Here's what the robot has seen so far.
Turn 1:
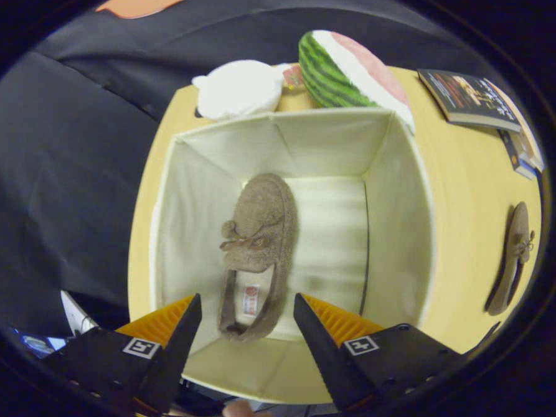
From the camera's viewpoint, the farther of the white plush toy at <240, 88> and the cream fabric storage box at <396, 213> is the white plush toy.
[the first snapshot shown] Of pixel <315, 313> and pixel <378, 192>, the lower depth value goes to pixel <315, 313>.
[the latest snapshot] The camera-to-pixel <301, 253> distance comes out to 27.0 cm.
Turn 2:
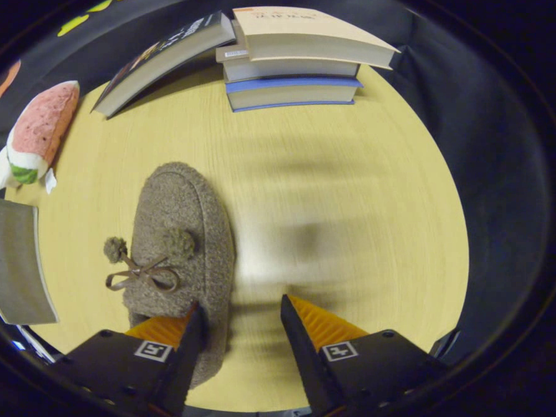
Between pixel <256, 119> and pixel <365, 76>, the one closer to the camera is pixel <256, 119>.
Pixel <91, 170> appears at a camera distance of 19.5 cm.
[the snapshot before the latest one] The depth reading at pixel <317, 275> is 25.4 cm.
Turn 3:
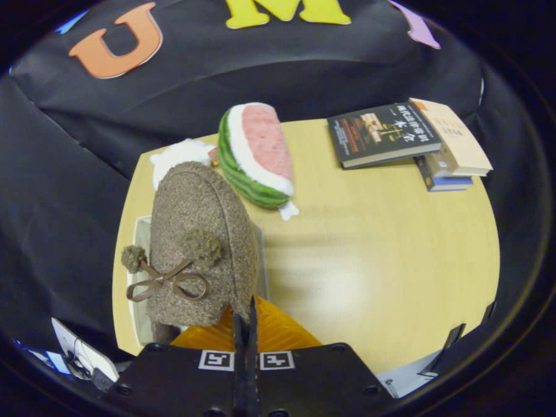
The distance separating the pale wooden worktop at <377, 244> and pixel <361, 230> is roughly 5.1 cm.
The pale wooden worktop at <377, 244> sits 37.7 cm from the camera.
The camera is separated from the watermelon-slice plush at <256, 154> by 36.3 cm.
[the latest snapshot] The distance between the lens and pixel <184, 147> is 44.1 cm.
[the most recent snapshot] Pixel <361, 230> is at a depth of 39.8 cm.
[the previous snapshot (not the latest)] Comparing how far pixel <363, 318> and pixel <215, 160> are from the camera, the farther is pixel <215, 160>.
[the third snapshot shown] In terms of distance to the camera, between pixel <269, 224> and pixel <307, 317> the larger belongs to pixel <269, 224>.
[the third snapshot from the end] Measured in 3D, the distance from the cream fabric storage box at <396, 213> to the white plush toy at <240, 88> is 29.8 cm.
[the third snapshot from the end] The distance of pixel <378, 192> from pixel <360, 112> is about 11.4 cm.
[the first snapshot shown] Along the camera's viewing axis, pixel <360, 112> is 13.1 cm out.
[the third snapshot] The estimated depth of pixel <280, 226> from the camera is 42.9 cm.
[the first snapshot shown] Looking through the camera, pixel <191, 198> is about 19.6 cm away.
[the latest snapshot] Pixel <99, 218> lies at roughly 67.7 cm from the camera.
